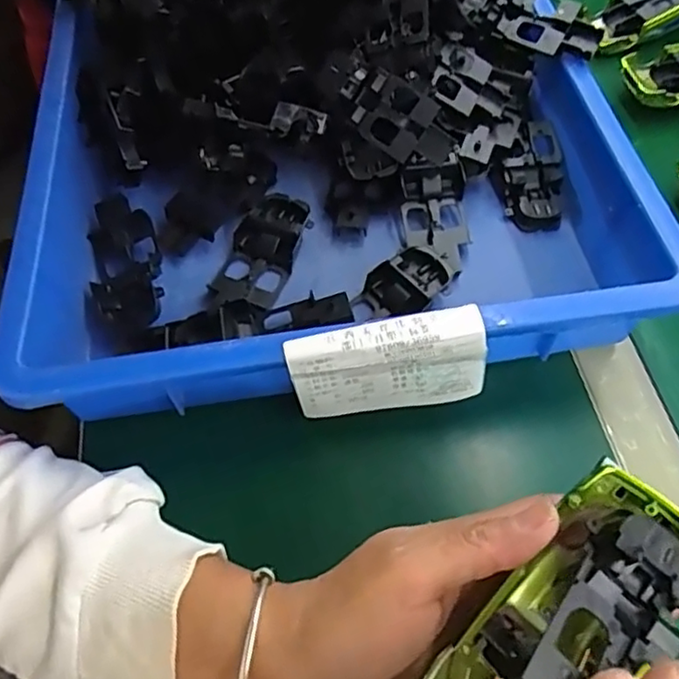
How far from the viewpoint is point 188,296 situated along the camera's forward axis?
0.413 m

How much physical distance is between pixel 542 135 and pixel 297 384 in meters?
0.265

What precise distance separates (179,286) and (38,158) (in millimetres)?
112

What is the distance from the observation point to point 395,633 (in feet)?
0.755

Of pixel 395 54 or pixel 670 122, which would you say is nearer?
pixel 395 54

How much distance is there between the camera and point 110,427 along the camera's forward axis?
1.226ft

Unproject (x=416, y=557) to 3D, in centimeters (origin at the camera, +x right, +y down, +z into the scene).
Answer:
(2.8, 7.9, 23.3)

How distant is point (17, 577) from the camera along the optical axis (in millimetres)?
275

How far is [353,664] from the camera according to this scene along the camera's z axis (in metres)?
0.232

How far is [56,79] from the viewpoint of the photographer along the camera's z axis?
0.420 m

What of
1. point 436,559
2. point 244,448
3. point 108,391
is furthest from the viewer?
point 244,448

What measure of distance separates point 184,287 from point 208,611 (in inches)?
8.68

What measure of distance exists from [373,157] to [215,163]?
11.2cm

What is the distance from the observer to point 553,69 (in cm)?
42.9

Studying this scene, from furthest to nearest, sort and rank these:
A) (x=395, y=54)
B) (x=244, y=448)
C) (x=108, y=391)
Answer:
(x=395, y=54)
(x=244, y=448)
(x=108, y=391)

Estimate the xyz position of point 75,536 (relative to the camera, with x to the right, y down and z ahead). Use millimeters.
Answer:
(-109, 81, 272)

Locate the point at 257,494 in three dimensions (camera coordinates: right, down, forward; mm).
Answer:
(-45, 85, 357)

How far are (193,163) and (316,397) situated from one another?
0.203m

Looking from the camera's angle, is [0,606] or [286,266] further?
[286,266]

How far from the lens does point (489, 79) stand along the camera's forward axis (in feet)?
1.427

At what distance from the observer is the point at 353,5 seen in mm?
416

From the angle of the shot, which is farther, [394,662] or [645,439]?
[645,439]

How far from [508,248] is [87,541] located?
30.7cm
